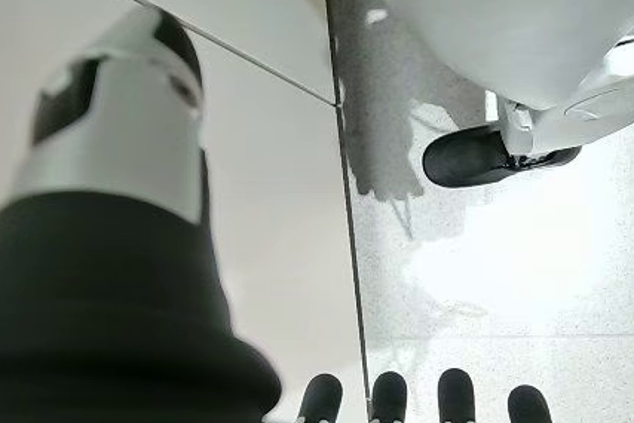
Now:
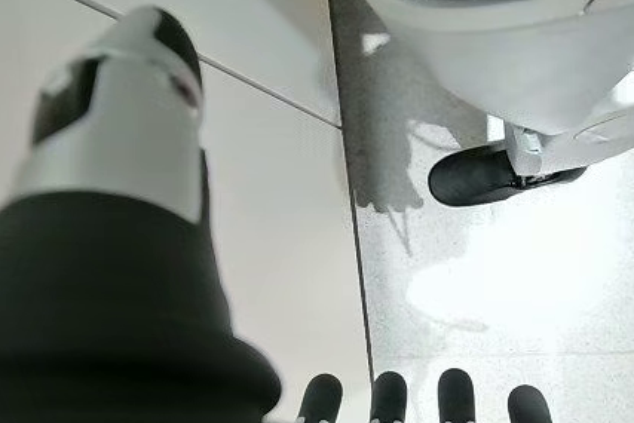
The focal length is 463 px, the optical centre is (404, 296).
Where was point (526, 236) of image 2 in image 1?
[519, 219]
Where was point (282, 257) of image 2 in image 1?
[273, 232]
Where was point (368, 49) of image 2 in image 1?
[364, 25]
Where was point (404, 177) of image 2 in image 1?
[399, 158]
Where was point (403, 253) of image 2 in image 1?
[396, 234]
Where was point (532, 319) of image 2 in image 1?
[523, 302]
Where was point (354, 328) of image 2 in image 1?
[346, 307]
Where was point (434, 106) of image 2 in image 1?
[429, 84]
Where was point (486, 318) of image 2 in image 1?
[478, 300]
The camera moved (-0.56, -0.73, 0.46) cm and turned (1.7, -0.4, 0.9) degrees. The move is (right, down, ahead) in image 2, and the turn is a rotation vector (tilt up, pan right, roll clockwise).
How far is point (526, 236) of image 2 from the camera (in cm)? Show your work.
Same point in image 1: (519, 219)
Lens distortion: small
Without the rotation = (519, 219) rotated by (-1.7, 0.4, -0.9) degrees = (521, 231)
Shift in x = 521 - 526 = -5 px, too small to triangulate
Estimated depth ≈ 58.6 cm
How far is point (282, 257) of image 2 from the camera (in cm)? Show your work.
Same point in image 1: (273, 232)
Lens distortion: small
Without the rotation = (273, 232) rotated by (-1.7, 0.4, -0.9) degrees = (276, 248)
Shift in y = 248 - 257 = -9 px, too small to triangulate
Estimated depth ≈ 35.2 cm
